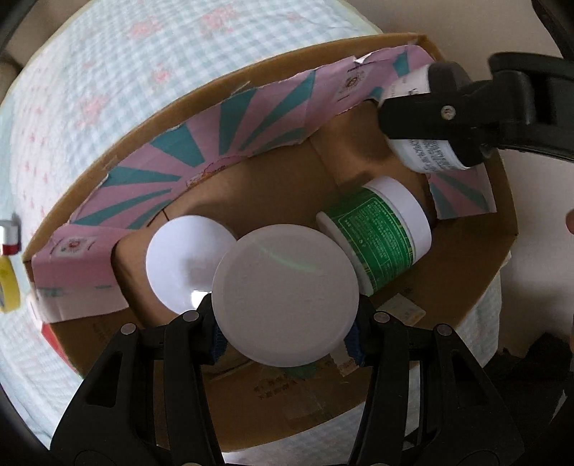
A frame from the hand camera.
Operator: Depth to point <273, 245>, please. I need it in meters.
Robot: 0.081 m
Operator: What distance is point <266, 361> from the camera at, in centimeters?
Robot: 6.9 cm
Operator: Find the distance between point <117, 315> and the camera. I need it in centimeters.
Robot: 12.2 cm
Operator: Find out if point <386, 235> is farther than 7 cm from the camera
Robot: Yep
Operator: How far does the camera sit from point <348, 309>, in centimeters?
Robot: 7.6 cm
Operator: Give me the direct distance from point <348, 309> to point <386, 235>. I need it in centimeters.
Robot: 6.0 cm
